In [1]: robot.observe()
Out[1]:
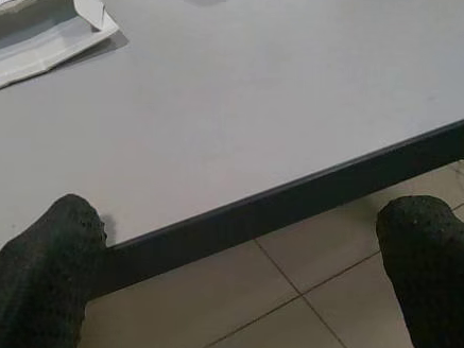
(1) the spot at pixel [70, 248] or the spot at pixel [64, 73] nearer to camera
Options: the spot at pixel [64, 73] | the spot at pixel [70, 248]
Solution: the spot at pixel [70, 248]
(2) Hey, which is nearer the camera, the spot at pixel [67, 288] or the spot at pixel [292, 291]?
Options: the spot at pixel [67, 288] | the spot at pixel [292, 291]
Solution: the spot at pixel [67, 288]
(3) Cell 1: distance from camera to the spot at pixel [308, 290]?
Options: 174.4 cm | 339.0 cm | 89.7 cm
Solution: 89.7 cm
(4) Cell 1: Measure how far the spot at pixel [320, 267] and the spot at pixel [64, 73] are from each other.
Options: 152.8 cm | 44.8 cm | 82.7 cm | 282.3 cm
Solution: 82.7 cm
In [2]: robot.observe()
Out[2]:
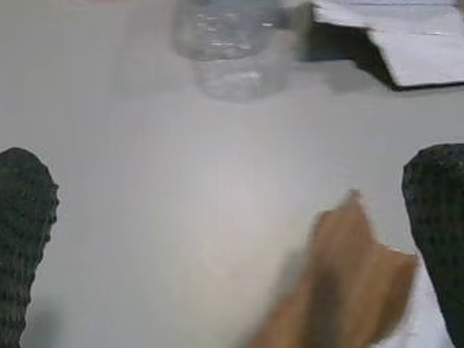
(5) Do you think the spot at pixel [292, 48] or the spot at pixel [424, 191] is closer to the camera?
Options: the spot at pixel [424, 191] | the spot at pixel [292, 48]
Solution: the spot at pixel [424, 191]
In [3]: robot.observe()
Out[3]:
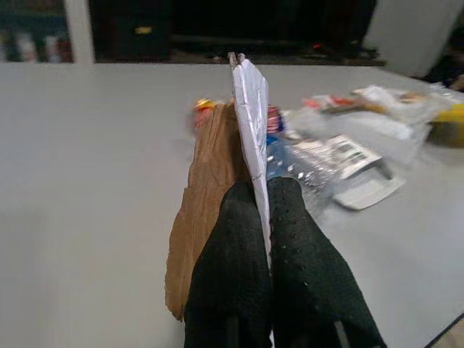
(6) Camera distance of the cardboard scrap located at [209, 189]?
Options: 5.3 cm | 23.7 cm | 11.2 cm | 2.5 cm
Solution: 11.2 cm
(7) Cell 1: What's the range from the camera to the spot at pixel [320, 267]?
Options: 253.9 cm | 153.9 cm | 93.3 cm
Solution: 93.3 cm
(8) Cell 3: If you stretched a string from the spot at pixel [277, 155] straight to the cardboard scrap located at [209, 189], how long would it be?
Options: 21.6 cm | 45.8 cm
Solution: 21.6 cm
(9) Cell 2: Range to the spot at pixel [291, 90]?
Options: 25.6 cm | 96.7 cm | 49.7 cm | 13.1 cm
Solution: 25.6 cm
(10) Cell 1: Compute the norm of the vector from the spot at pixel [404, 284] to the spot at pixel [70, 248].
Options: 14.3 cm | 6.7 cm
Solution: 6.7 cm
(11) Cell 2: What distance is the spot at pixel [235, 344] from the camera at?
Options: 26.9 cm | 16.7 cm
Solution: 16.7 cm
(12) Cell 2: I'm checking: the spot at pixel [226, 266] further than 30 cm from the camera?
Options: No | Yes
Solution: No
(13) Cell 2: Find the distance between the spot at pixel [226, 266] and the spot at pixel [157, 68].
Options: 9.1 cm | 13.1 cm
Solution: 13.1 cm
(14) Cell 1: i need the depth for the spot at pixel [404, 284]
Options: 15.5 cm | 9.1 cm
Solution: 9.1 cm
